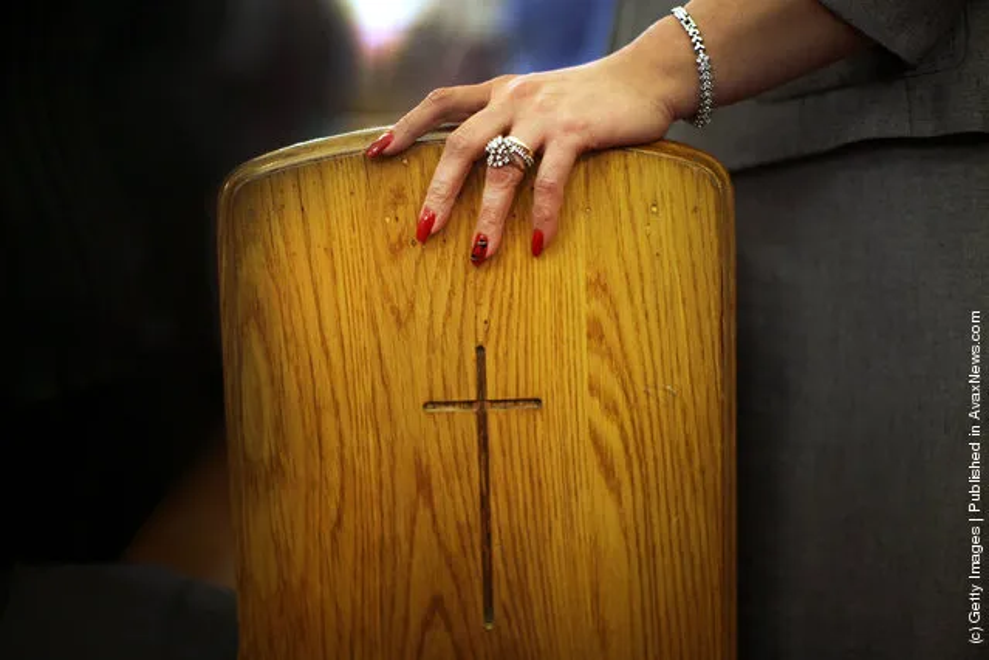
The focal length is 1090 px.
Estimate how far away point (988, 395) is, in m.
0.564
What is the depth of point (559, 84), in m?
0.536
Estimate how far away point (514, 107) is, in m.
0.530
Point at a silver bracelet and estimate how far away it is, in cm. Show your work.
Location: (700, 68)
Edge pixels: (686, 10), (709, 123)
Span in the image = √((709 − 686)² + (123 − 10)²) = 115 px
Actual span ≈ 6.0 cm
Depth = focal length × actual span / span in the image = 1090 × 6.0 / 115 = 56.9 cm
